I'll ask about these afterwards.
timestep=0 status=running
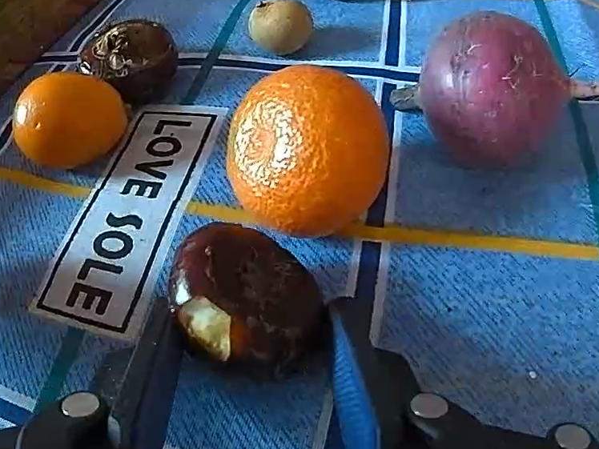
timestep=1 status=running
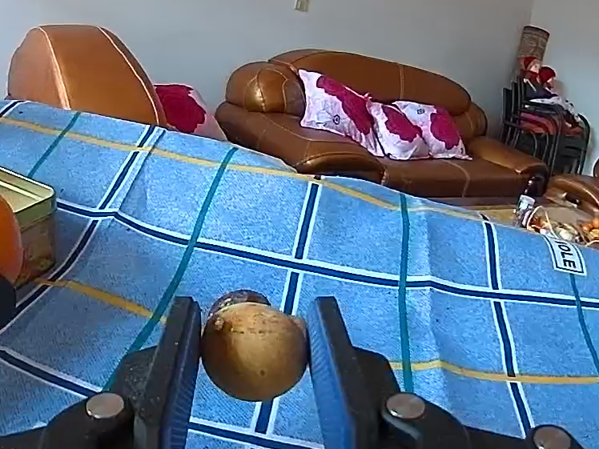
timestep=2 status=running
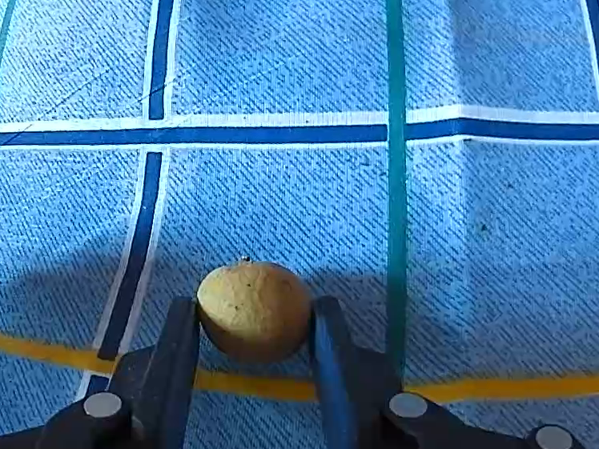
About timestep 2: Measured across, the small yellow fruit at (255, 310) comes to 2.6 cm.
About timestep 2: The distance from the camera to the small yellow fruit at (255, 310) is 10.8 cm.
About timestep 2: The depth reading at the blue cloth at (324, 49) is 15.3 cm.
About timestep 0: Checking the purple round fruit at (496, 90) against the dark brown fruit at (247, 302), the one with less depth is the dark brown fruit.
